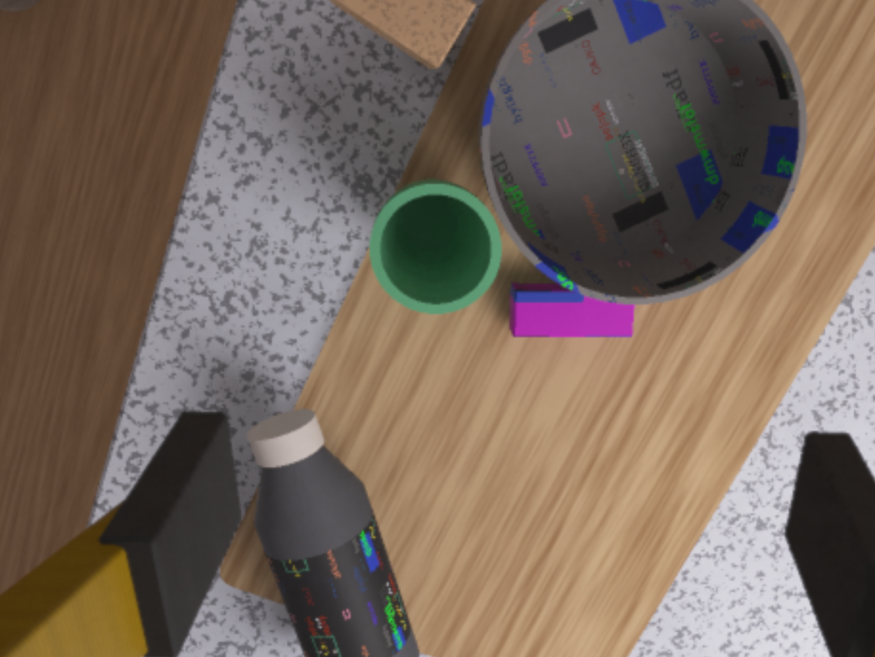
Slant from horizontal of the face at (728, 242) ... 87°
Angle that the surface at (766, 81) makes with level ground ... 86°
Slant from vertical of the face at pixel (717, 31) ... 8°
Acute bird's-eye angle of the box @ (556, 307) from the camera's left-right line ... 0°
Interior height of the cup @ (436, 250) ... 6cm
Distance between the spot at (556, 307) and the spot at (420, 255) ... 6cm
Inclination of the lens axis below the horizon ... 75°
